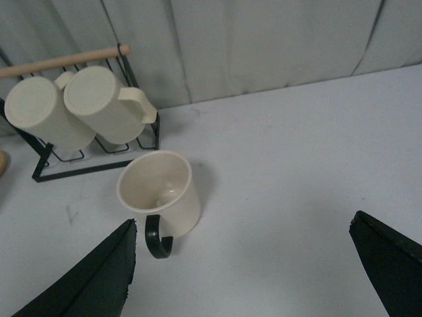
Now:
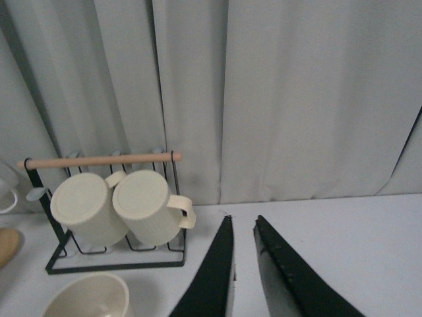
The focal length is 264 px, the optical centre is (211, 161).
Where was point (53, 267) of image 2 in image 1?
[40, 176]
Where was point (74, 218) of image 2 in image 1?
[29, 121]
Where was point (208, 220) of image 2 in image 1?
[180, 119]
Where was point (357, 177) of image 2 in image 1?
[329, 56]
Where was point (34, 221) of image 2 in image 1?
[16, 142]
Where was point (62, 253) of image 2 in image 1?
[46, 164]
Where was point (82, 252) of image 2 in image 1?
[63, 160]
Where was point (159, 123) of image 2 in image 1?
[102, 15]
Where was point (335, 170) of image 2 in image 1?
[304, 50]
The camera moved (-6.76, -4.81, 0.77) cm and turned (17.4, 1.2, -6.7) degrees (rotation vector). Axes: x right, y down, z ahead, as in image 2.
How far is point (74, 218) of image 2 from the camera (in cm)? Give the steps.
Match in image 1: (29, 121)
Lens distortion: small
Corrected for the turn = (29, 121) rotated by (-17.4, -1.2, 6.7) degrees = (24, 180)
Parallax in x = 24 − 74 = -50 px
Pixels from centre = 24 − 211 = -187 px
Depth = (focal length × move right − pixels from centre × move ahead) / parallax = (264 × (-6.76) − (-187) × 0.77) / (-50) = (-1784.64 − (-143.99)) / (-50) = -1640.65 / (-50) = 32.8 cm
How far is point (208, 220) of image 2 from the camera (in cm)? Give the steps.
Match in image 1: (180, 119)
Lens distortion: small
Corrected for the turn = (180, 119) rotated by (-17.4, -1.2, 6.7) degrees = (175, 196)
Parallax in x = 175 − 208 = -33 px
Pixels from centre = 175 − 211 = -36 px
Depth = (focal length × move right − pixels from centre × move ahead) / parallax = (264 × (-6.76) − (-36) × 0.77) / (-33) = (-1784.64 − (-27.72)) / (-33) = -1756.92 / (-33) = 53.2 cm
